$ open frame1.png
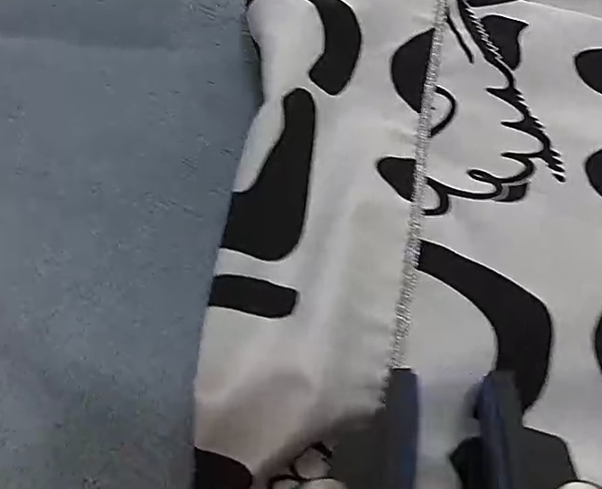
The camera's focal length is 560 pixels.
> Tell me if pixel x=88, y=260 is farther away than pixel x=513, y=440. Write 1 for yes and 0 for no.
1
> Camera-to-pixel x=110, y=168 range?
Around 0.164 meters
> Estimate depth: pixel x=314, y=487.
Around 0.081 meters
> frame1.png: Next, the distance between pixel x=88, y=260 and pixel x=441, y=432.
Around 0.101 meters
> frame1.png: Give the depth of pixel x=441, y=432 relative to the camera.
Around 0.109 meters
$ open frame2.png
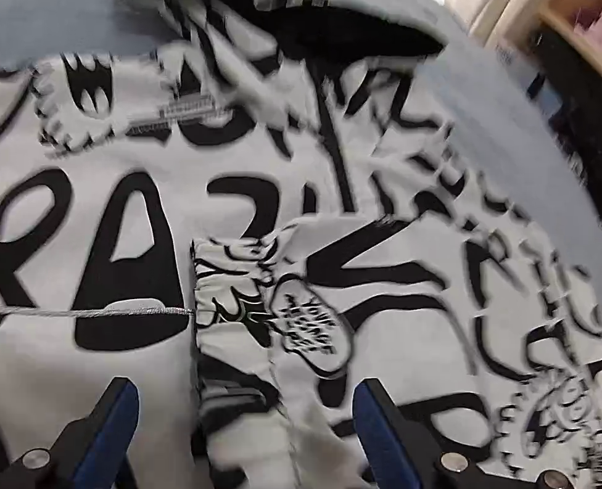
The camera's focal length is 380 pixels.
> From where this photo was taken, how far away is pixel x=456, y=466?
Around 0.070 meters
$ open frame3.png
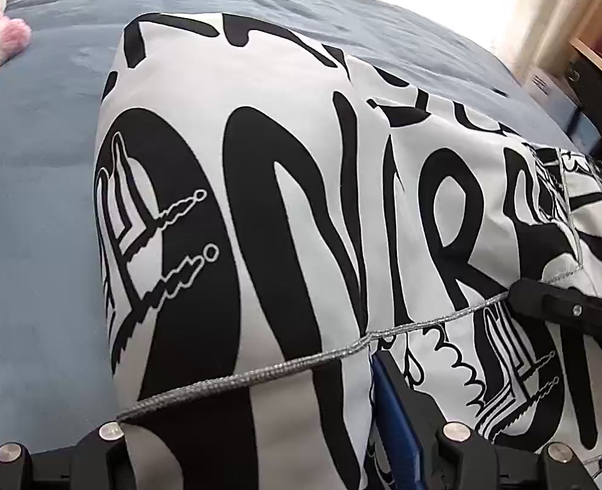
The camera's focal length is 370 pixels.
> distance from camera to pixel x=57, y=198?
Around 0.296 meters
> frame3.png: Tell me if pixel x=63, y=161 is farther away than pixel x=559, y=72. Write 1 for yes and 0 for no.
0
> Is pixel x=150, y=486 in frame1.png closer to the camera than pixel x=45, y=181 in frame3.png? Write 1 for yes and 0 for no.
1
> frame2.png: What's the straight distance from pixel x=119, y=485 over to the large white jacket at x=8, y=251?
Around 0.101 meters
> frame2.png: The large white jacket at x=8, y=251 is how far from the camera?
Around 0.119 meters
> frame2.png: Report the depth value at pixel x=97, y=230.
Around 0.144 meters
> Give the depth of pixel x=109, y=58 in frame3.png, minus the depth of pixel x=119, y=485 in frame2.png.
0.342 meters
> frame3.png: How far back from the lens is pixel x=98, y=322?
Around 0.248 meters
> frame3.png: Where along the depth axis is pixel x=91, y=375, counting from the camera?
Around 0.224 meters
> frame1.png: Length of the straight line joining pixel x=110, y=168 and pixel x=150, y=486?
Around 0.094 meters
